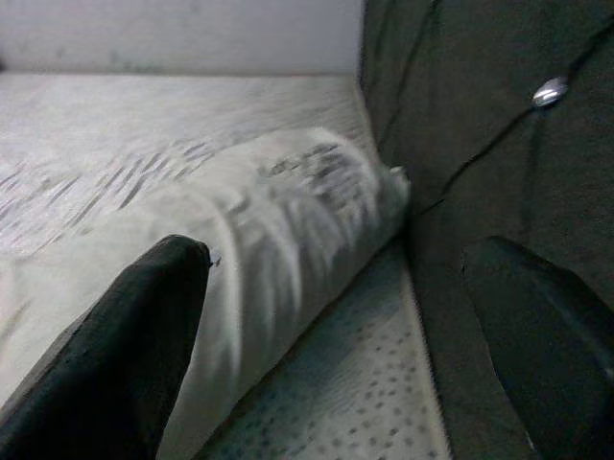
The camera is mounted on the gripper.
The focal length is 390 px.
what depth is the spot at pixel (146, 278) at
A. 0.075 m B. 0.045 m
A. 0.075 m
Determine the distance from the spot at pixel (375, 139) to the spot at pixel (529, 398).
A. 0.409 m B. 0.831 m
B. 0.831 m
Estimate depth: the spot at pixel (201, 206).
A. 0.441 m B. 0.235 m C. 0.125 m
A. 0.441 m
How far do you reckon the spot at pixel (552, 270) is from the spot at pixel (201, 206)?
A. 1.258 m B. 0.402 m C. 0.711 m D. 2.226 m
B. 0.402 m
I need the actual distance from the spot at pixel (428, 57) to the spot at pixel (146, 278), not the on-screen one.
A. 0.514 m B. 0.268 m C. 1.886 m D. 0.984 m
A. 0.514 m
Camera-to-spot at pixel (428, 57) range?
A. 0.497 m B. 0.935 m C. 3.319 m D. 1.762 m
A. 0.497 m
Please tell me whether the spot at pixel (552, 270) or the spot at pixel (517, 163) is farther from the camera.
A. the spot at pixel (552, 270) B. the spot at pixel (517, 163)
B. the spot at pixel (517, 163)
I want the one farther from the camera, the spot at pixel (529, 398) or the spot at pixel (375, 139).
A. the spot at pixel (375, 139) B. the spot at pixel (529, 398)
A. the spot at pixel (375, 139)
